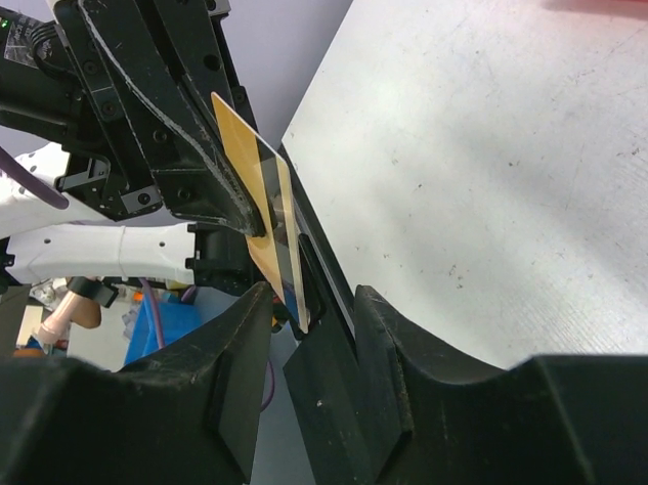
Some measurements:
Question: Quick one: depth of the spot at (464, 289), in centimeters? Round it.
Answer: 34 cm

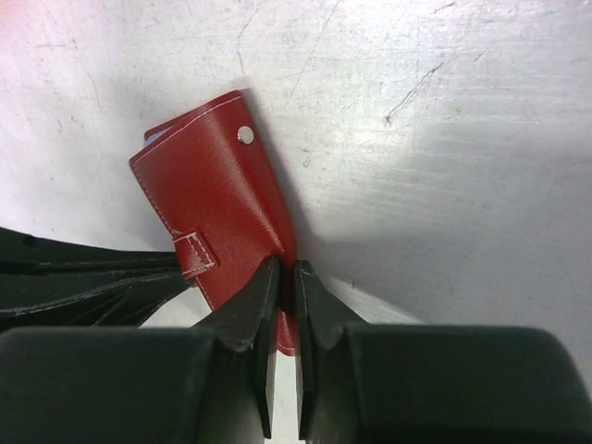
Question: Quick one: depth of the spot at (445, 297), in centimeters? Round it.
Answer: 12 cm

